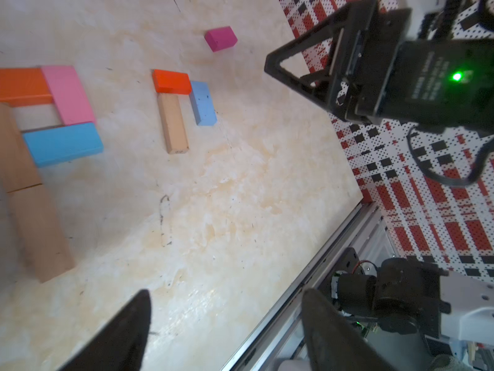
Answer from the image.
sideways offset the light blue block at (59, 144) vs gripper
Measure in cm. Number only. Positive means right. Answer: -15.9
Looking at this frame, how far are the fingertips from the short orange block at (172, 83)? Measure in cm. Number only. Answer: 27.5
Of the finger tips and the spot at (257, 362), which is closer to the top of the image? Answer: the finger tips
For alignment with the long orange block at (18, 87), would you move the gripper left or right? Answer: left
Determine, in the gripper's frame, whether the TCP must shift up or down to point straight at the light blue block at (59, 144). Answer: up
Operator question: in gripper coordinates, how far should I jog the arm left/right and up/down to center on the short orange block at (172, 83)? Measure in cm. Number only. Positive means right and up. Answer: (-7.4, 7.4)
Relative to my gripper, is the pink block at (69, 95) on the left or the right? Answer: left
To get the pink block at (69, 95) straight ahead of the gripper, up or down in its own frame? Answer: up
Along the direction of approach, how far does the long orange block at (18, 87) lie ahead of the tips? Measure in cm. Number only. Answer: 14.5
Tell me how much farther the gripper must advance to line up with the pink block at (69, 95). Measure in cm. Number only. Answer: 16.4
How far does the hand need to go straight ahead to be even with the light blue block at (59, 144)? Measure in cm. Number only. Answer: 13.0
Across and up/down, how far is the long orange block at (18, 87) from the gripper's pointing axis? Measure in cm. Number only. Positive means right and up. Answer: (-19.1, 7.6)
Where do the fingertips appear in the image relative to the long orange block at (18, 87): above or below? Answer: below
